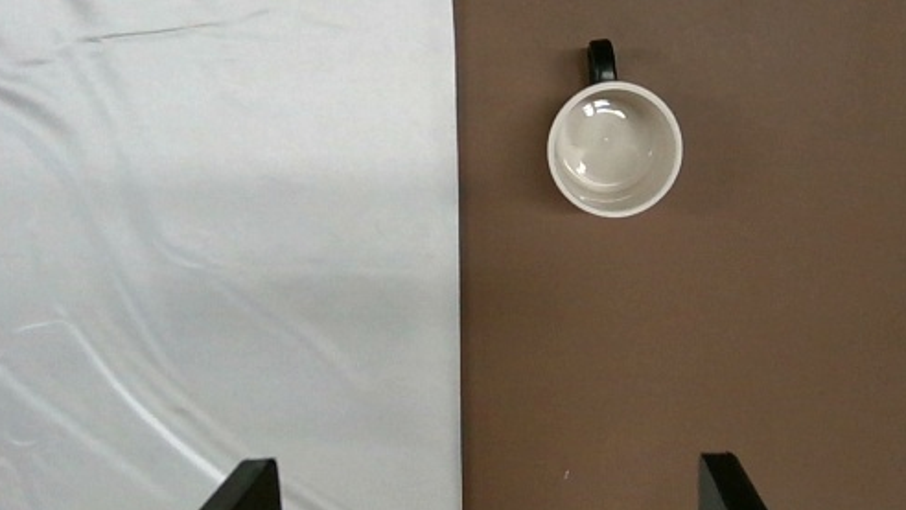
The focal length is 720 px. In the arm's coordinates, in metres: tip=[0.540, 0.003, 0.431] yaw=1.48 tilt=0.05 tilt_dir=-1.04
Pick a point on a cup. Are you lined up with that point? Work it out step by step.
Cup: pixel (614, 144)
Going straight down, the gripper lands at: (542, 202)
Gap right in the picture ≈ 0.060 m
Gap up in the picture ≈ 0.048 m
Picture right, in the arm's axes = (cos(yaw), sin(yaw)) = (cos(1.48), sin(1.48)) = (0.091, 0.996)
Picture up, in the arm's axes = (-sin(yaw), cos(yaw)) = (-0.996, 0.091)
Move = gap right × picture right + gap up × picture up = 0.060 × (0.091, 0.996) + 0.048 × (-0.996, 0.091) = (-0.042, 0.064) m
Goal = tip + move = (0.540, 0.003) + (-0.042, 0.064) = (0.498, 0.067) m
Distance to move = √((-0.042)² + 0.064²) = 0.077 m
Lined up (within 0.02 m)? 0.077 ≥ 0.02, so no
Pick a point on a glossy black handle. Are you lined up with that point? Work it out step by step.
Glossy black handle: pixel (601, 56)
Going straight down, the gripper lands at: (542, 202)
Gap right in the picture ≈ 0.047 m
Gap up in the picture ≈ 0.116 m
Picture right, in the arm's axes = (cos(yaw), sin(yaw)) = (cos(1.48), sin(1.48)) = (0.091, 0.996)
Picture up, in the arm's axes = (-sin(yaw), cos(yaw)) = (-0.996, 0.091)
Move = gap right × picture right + gap up × picture up = 0.047 × (0.091, 0.996) + 0.116 × (-0.996, 0.091) = (-0.111, 0.057) m
Goal = tip + move = (0.540, 0.003) + (-0.111, 0.057) = (0.429, 0.060) m
Distance to move = √((-0.111)² + 0.057²) = 0.125 m
Lined up (within 0.02 m)? 0.125 ≥ 0.02, so no
